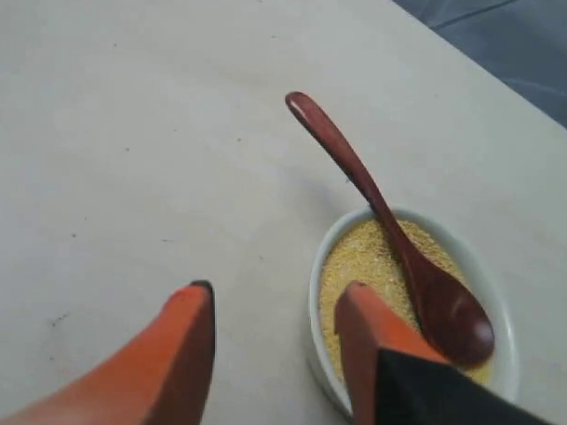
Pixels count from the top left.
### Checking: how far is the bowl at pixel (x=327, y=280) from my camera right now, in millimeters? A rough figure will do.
225

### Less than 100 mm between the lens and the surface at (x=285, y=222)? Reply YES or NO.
NO

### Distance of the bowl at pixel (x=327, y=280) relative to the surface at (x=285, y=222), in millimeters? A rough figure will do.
69

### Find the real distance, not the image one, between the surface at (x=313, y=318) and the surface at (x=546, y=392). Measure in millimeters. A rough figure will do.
216

